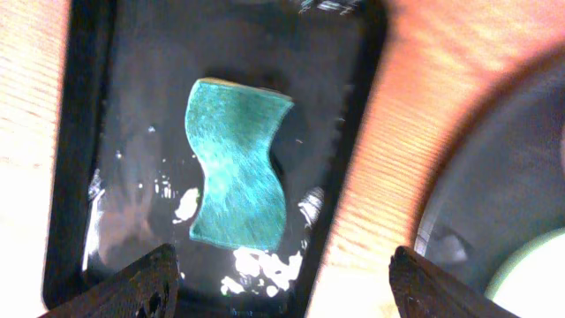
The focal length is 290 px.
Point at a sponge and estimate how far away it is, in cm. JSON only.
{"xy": [238, 168], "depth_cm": 19.9}
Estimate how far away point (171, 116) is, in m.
0.212
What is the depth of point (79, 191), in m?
0.205
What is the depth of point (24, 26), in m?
0.196
